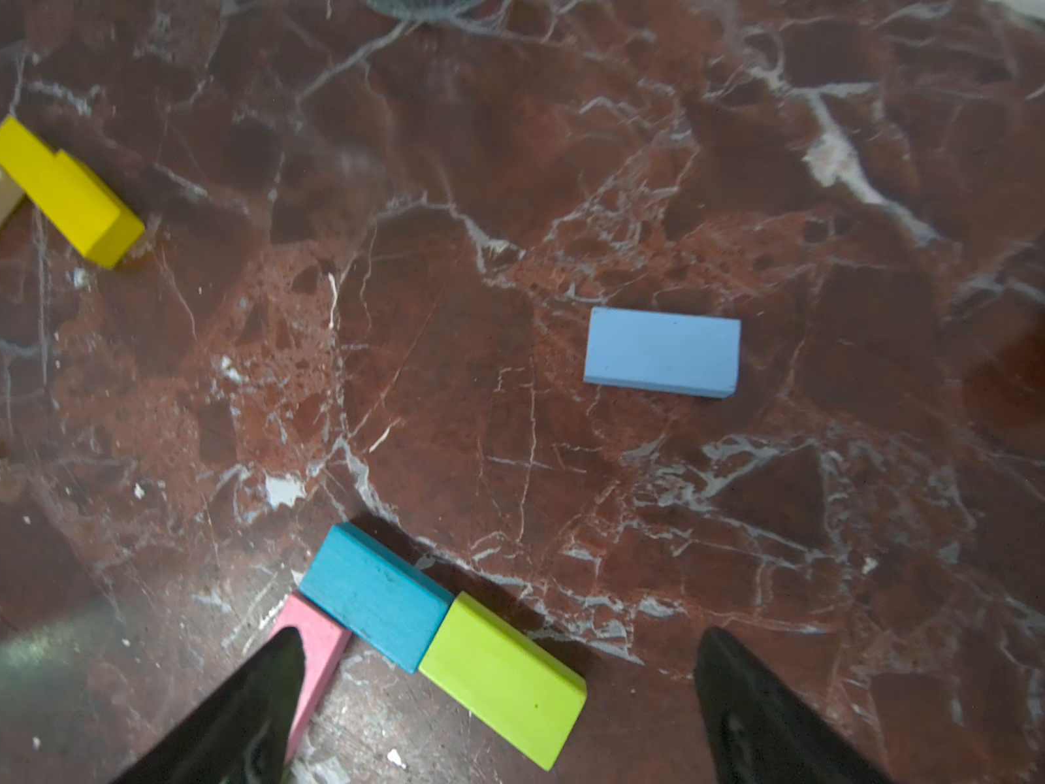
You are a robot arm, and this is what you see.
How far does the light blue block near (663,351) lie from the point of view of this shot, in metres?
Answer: About 0.184 m
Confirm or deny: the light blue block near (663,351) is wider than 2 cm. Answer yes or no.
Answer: Yes
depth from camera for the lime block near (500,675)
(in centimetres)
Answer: About 17.2 cm
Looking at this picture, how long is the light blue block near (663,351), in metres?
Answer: About 0.061 m
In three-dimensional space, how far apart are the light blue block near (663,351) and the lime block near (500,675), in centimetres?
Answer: About 13.7 cm
